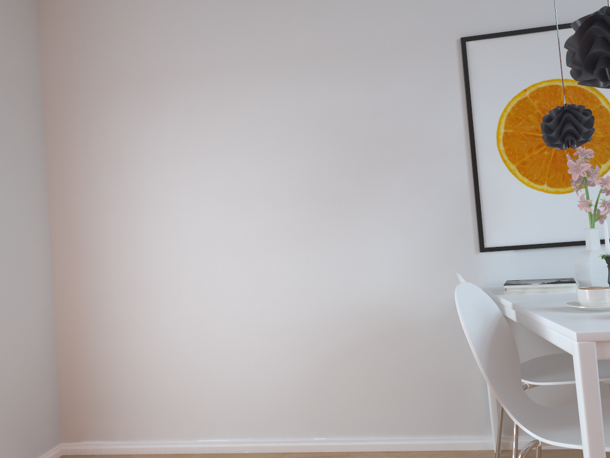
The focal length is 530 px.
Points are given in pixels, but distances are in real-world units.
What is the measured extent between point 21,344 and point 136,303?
0.58 m

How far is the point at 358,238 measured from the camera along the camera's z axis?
265cm

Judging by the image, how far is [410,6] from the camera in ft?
8.68

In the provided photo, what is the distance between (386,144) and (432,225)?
1.51 feet

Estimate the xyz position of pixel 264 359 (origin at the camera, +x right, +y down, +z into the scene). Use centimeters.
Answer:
(-12, 70, 271)

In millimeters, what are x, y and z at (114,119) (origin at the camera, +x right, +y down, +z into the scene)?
(-958, -566, 2887)

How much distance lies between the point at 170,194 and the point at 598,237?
6.61ft

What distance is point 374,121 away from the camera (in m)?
2.66

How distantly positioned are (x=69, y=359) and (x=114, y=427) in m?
0.44

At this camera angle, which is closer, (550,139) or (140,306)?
(550,139)

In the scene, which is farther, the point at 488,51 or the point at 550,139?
the point at 488,51

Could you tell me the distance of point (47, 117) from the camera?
295 cm

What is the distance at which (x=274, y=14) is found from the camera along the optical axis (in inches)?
109

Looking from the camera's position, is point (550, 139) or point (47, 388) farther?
point (47, 388)

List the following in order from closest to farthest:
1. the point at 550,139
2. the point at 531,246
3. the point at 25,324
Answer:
1. the point at 550,139
2. the point at 531,246
3. the point at 25,324

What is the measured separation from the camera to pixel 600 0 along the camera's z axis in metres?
2.50

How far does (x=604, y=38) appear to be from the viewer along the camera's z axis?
179 centimetres

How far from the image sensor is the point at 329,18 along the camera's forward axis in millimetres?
2710

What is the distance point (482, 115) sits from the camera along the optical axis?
2.56 m

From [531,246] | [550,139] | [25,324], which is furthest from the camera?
[25,324]

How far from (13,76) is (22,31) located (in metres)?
0.28

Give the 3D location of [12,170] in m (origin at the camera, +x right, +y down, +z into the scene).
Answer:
(-1.40, -0.27, 2.67)

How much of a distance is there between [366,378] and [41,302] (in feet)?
5.73
